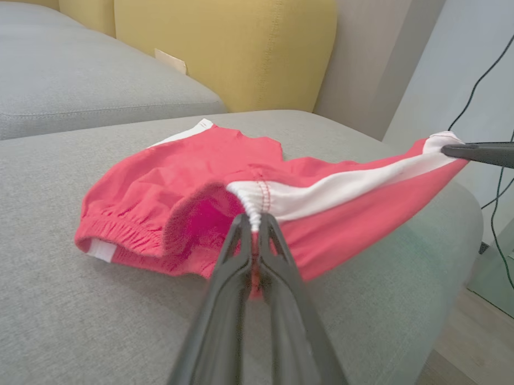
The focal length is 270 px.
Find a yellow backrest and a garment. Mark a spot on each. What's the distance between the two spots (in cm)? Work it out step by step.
Yellow backrest: at (249, 35), depth ~ 72.6 cm
Garment: at (163, 203), depth ~ 19.9 cm
Offset across the image ~ 45.1 cm
Depth offset = 72.6 - 19.9 = 52.7 cm
Total distance = sqrt(offset across the image**2 + depth offset**2) = sqrt(45.1**2 + 52.7**2) = 69.4 cm
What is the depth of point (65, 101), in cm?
54.2
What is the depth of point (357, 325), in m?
0.224
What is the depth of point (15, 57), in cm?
68.7
